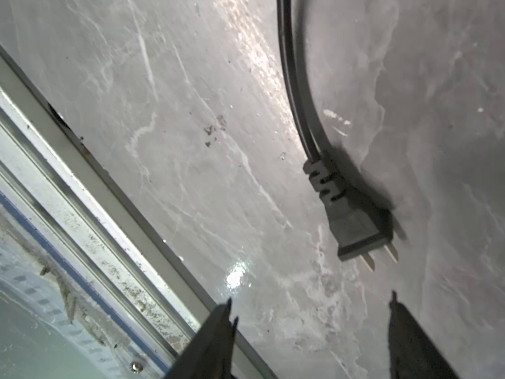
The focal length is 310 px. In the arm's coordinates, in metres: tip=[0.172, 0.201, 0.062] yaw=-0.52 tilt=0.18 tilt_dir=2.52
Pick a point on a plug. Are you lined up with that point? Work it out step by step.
Plug: at (362, 221)
Going straight down, the gripper lands at: (323, 207)
Gap right in the image: about 0.018 m
Gap up in the image: about 0.005 m (measured parallel to the ground, though from here the point appears below the landing spot)
Image right, in the arm's axes = (cos(yaw), sin(yaw)) = (cos(-0.52), sin(-0.52)) = (0.868, -0.497)
Image up, in the arm's axes = (-sin(yaw), cos(yaw)) = (0.497, 0.868)
Move = gap right * image right + gap up * image up = 0.018 * (0.868, -0.497) + 0.005 * (0.497, 0.868) = (0.018, -0.005) m
New position = tip + move = (0.172, 0.201) + (0.018, -0.005) = (0.190, 0.196) m
Distance to move = sqrt(0.018^2 + (-0.005)^2) = 0.019 m
Lined up (within 0.02 m)? 0.019 < 0.02, so yes
